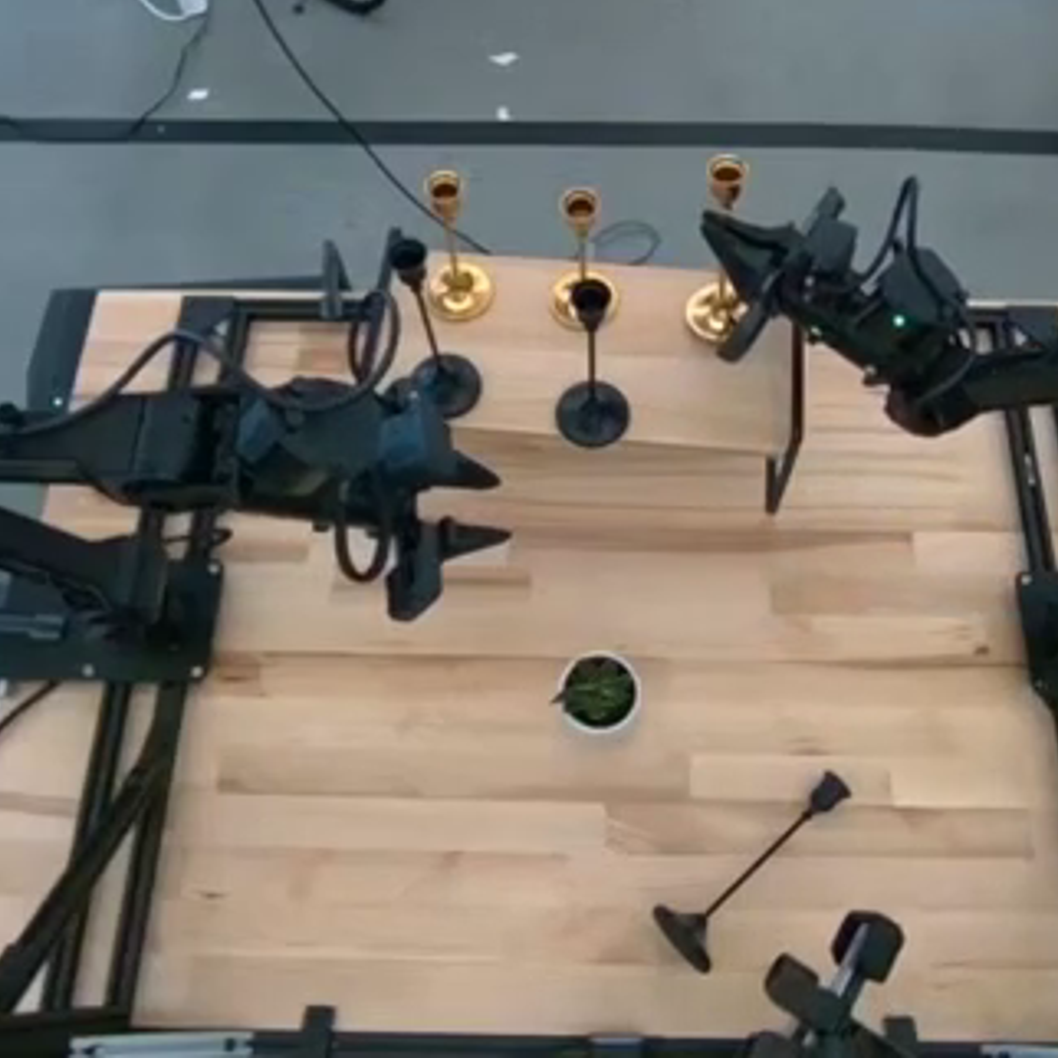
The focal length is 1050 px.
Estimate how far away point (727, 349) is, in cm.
90.0
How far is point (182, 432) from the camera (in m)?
0.666
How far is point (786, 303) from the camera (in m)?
0.915
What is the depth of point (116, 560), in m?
0.897
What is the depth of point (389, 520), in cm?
74.9
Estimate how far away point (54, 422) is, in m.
0.669
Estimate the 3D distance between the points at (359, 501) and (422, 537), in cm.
5.0
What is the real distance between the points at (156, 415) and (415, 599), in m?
0.205
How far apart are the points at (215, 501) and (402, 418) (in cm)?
13.3
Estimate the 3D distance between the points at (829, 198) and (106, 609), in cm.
72.1
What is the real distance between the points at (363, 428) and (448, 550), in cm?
12.4
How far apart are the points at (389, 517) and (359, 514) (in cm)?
2.2
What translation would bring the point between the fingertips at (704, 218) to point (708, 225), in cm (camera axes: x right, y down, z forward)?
0.2, 0.8, -0.7
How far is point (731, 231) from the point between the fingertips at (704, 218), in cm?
2.6
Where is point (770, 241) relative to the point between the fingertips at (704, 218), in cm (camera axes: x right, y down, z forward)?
5.6, 2.4, -1.5
